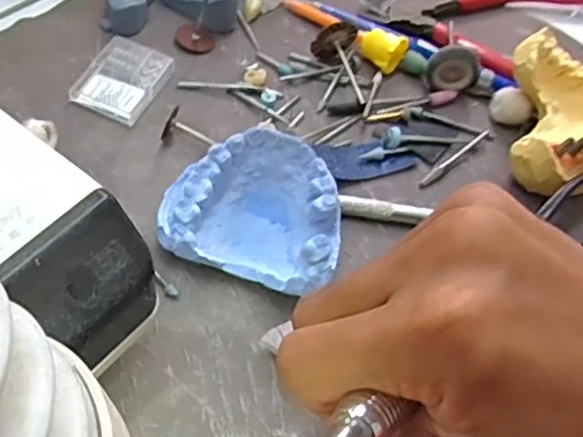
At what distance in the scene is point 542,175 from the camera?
11.94 inches

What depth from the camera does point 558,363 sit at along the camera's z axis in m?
0.16

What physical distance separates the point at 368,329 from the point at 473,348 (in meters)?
0.02

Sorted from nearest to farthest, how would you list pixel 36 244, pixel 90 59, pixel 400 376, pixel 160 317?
1. pixel 400 376
2. pixel 36 244
3. pixel 160 317
4. pixel 90 59

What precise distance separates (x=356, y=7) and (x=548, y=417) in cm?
27.7

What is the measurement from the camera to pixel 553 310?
0.545 ft

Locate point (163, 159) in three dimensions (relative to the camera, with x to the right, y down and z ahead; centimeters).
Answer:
(-5.8, -2.7, 29.7)

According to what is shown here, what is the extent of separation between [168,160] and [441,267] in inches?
6.46

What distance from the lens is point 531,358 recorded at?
15.7 centimetres

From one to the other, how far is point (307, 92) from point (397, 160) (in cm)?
5.8

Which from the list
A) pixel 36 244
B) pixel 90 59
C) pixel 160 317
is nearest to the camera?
pixel 36 244

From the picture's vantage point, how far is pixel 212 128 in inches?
12.34

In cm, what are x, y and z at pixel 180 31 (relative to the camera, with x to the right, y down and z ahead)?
(-5.8, -9.5, 34.4)

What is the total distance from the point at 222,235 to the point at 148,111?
0.08 m

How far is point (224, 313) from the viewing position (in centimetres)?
25.6

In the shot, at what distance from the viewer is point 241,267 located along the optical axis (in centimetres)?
26.1

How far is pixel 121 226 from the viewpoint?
19.7 centimetres

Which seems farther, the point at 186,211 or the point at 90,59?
the point at 90,59

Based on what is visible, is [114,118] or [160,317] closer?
[160,317]

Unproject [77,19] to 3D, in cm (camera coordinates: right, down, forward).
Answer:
(-11.1, -10.3, 34.0)

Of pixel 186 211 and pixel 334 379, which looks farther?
pixel 186 211

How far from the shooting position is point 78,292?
0.19 meters

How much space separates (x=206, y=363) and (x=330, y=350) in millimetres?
87
